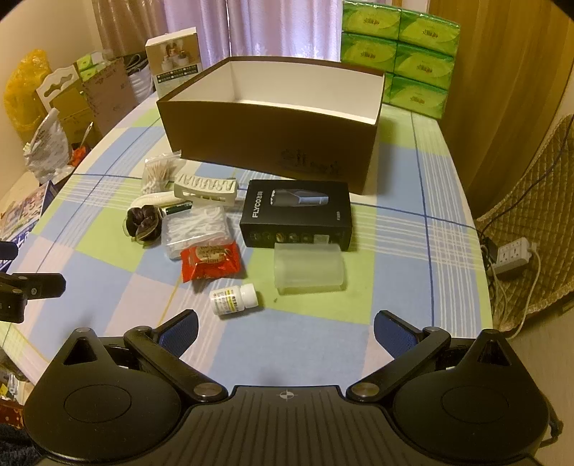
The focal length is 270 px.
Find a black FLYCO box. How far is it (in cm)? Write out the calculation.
Pixel: (282, 211)
Endpoints: (242, 212), (350, 216)
Span in the image = √((350 - 242)² + (216 - 212)²) = 108 px
True span ≈ 12.3 cm
Depth = focal length · true span / span in the image = 270 · 12.3 / 108 = 30.8 cm
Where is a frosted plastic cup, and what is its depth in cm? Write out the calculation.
Pixel: (301, 266)
Endpoints: (274, 266), (343, 266)
Span in the image = 343 - 274 = 69 px
True span ≈ 7.5 cm
Depth = focal length · true span / span in the image = 270 · 7.5 / 69 = 29.3 cm
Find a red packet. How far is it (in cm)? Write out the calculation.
Pixel: (200, 261)
Endpoints: (208, 246), (212, 278)
Span in the image = √((212 - 208)² + (278 - 246)²) = 32 px
True span ≈ 3.6 cm
Depth = focal length · true span / span in the image = 270 · 3.6 / 32 = 30.4 cm
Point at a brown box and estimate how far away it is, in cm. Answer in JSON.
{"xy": [301, 118], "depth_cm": 30.3}
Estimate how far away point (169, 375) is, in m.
0.062
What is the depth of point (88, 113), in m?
0.867
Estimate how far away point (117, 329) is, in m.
0.264
